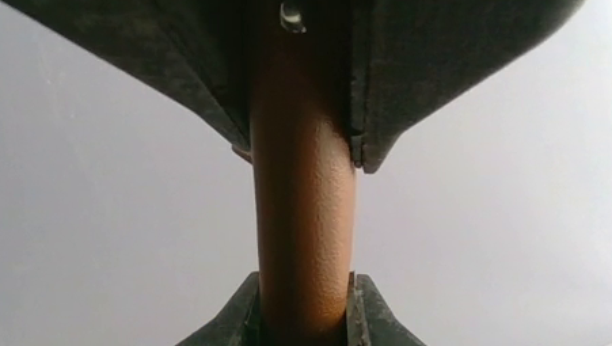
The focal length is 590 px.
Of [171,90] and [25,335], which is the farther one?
[25,335]

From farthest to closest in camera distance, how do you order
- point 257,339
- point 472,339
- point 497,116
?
point 472,339 > point 497,116 > point 257,339

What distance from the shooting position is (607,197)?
80.7 cm

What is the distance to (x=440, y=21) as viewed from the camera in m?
0.06

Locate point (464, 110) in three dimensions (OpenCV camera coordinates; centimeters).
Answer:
(19.6, -7.6, 72.0)

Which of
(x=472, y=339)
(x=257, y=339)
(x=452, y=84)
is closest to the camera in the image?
(x=452, y=84)

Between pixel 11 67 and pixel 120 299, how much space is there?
0.910ft

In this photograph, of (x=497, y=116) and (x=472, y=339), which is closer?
(x=497, y=116)

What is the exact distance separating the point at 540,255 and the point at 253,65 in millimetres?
794

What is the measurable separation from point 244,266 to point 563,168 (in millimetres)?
444

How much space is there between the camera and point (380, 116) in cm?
8.9

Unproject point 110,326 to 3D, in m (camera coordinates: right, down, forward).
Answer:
(-0.231, 0.182, 0.698)

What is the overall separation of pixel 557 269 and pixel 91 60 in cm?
66.0

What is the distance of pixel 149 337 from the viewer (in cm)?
71.3

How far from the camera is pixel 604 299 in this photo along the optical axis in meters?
0.85

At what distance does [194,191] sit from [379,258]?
9.57 inches

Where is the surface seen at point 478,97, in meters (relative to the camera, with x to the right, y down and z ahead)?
(0.213, -0.093, 0.722)

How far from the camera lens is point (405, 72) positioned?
74 millimetres

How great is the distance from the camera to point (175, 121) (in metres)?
0.67

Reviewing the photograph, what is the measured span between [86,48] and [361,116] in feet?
0.14

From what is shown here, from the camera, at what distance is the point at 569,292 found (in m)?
0.83

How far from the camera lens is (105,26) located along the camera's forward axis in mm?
71

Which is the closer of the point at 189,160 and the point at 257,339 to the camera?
the point at 257,339
